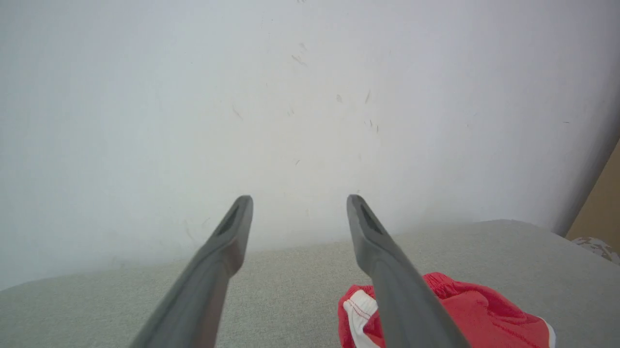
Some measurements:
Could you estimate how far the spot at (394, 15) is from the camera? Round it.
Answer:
about 17in
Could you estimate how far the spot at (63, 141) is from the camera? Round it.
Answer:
about 15in
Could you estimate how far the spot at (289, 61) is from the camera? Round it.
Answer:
about 16in
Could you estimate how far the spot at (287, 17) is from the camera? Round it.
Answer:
about 15in
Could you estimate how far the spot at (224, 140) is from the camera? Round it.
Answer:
about 18in
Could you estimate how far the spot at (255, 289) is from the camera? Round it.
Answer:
about 13in
